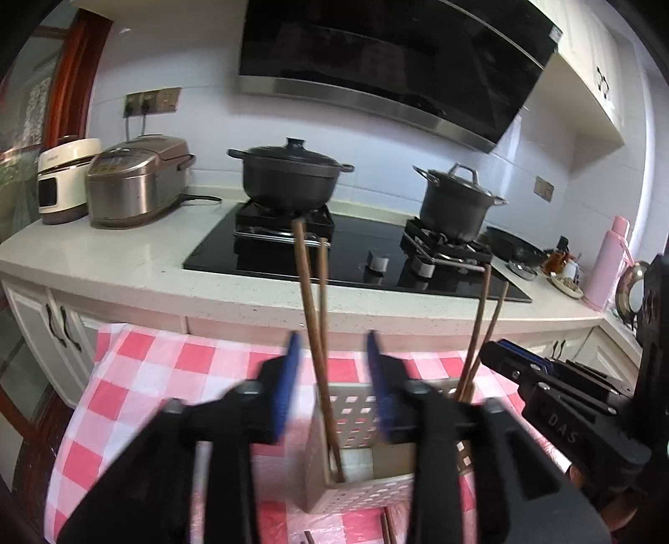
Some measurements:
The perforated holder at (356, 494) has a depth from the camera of 134 millimeters.
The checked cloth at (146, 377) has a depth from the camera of 281 millimeters.
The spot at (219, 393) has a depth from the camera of 301 millimeters.
